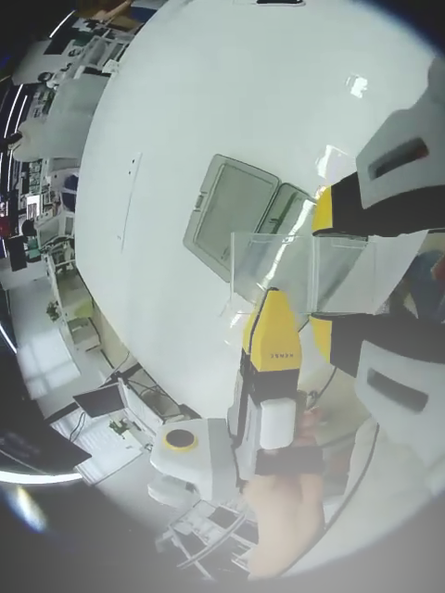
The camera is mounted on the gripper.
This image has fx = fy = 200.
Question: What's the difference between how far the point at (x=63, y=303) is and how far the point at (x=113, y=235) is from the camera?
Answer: 227.0 centimeters.

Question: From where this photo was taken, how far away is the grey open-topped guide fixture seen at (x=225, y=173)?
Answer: 25.7 centimeters.

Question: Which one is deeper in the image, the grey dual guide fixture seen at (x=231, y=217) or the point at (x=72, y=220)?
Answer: The point at (x=72, y=220).

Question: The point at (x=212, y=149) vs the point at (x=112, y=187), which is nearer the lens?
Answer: The point at (x=212, y=149).

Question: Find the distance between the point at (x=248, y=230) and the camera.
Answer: 26.1 centimeters.

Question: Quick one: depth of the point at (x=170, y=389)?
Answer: 63.0 centimeters.

